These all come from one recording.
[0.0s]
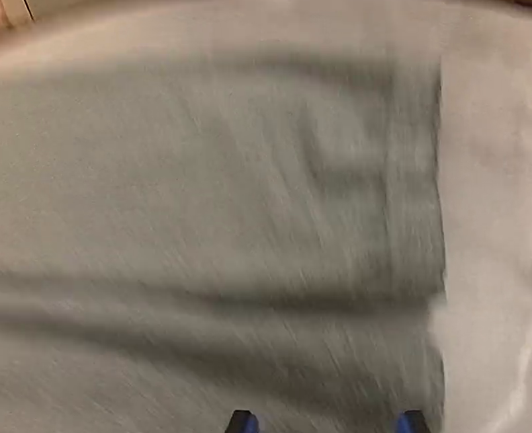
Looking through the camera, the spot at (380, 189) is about nineteen centimetres away.
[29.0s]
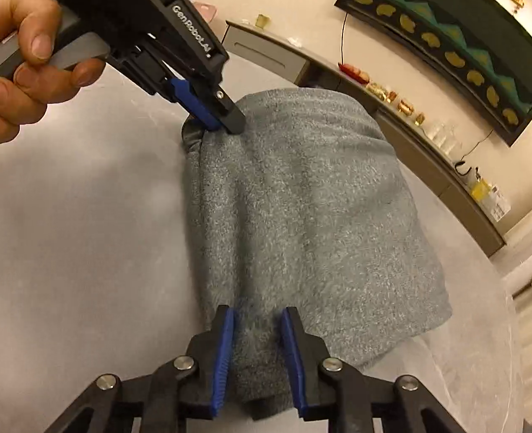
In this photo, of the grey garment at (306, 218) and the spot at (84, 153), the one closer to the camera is the grey garment at (306, 218).
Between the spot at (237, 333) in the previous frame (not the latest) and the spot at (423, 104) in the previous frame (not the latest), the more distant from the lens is the spot at (423, 104) in the previous frame (not the latest).
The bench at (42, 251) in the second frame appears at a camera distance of eleven centimetres.
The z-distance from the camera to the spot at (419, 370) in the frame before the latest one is fourteen centimetres.
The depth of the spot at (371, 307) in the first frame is sixteen centimetres.
